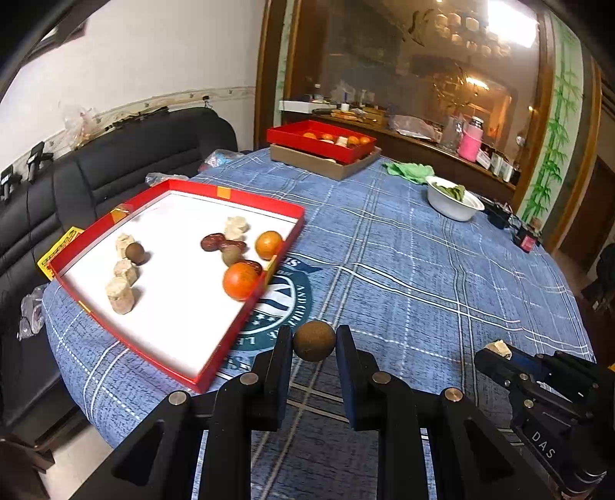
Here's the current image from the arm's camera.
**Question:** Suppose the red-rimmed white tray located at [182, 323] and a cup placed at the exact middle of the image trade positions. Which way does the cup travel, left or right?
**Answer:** left

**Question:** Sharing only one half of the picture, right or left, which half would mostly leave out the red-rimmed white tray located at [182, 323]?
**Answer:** right

